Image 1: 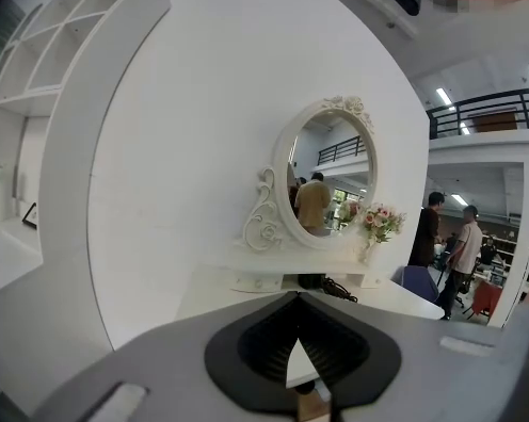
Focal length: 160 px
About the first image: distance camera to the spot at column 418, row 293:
72.4 centimeters
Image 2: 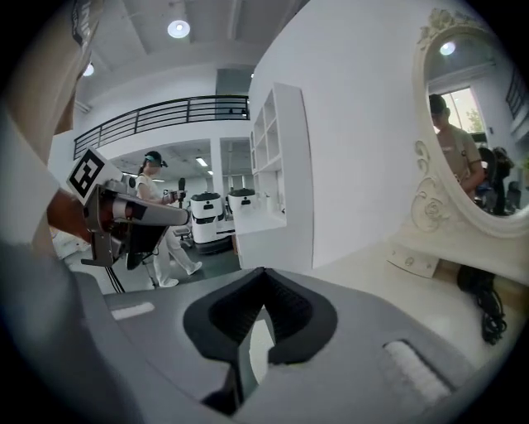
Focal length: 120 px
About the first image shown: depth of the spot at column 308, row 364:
23.8 centimeters
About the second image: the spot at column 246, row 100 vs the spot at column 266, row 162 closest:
the spot at column 266, row 162
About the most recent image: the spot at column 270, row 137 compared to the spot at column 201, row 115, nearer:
the spot at column 270, row 137
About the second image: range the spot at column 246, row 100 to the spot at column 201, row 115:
124.9 centimeters
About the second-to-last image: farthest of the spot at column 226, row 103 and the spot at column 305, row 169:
the spot at column 305, row 169
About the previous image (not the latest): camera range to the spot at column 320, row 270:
54.0 centimeters
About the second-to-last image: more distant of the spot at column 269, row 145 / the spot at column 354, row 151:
the spot at column 354, row 151
